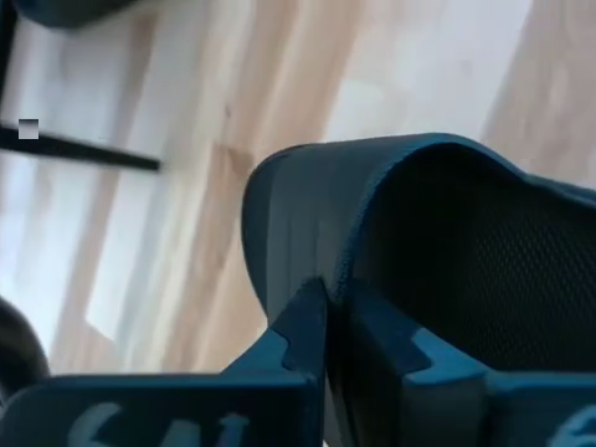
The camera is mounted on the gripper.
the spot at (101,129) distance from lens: 36 centimeters
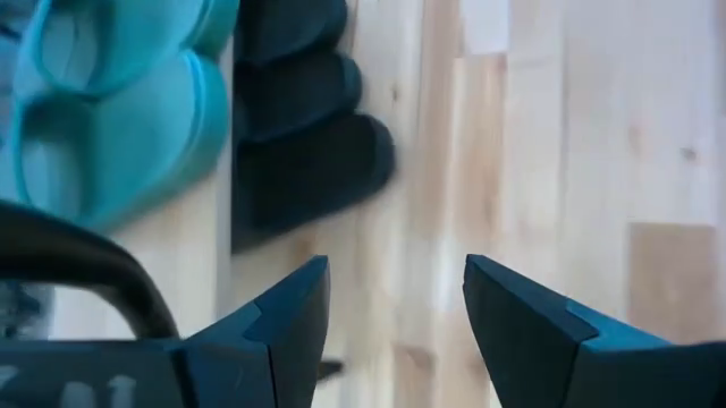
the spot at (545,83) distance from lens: 30 centimeters
